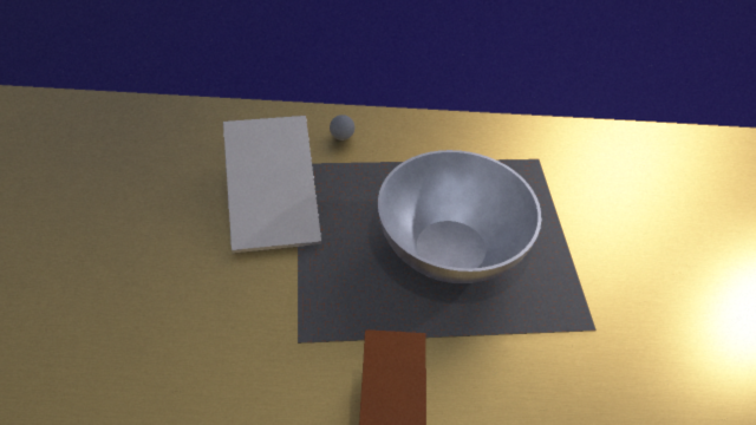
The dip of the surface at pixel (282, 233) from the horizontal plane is 17 deg.
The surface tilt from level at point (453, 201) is 45 deg.
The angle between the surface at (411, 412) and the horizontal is 0 deg.
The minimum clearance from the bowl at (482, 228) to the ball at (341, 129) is 15.9 centimeters.
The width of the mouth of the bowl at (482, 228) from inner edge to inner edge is 20.3 centimeters.
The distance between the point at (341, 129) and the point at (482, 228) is 27.1 centimeters.
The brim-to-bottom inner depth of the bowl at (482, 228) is 8.4 centimeters.
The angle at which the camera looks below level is 48 deg.
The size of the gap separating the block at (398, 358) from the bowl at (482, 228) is 10.2 centimeters.
